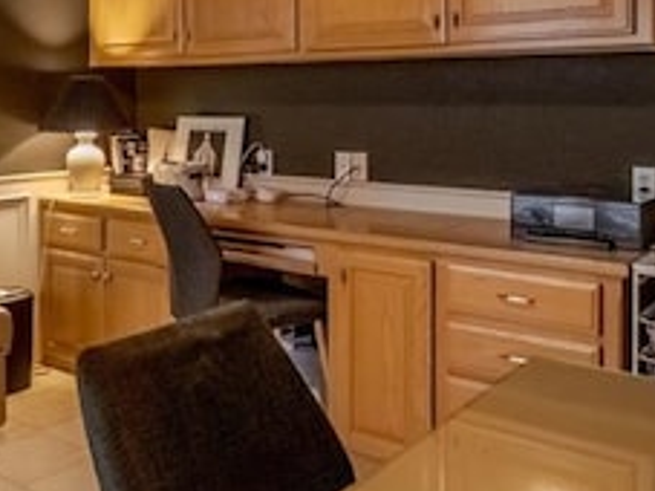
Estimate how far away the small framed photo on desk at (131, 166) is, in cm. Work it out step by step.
Opposite edges: (129, 131), (128, 194)
Physical size ~ 31.7 cm
Size in the image = sqrt((129 - 128)**2 + (194 - 131)**2) = 63 px
Focal length ~ 860 px
Distance = focal length * physical size / size in the image = 860 * 31.7 / 63 = 432.7 cm
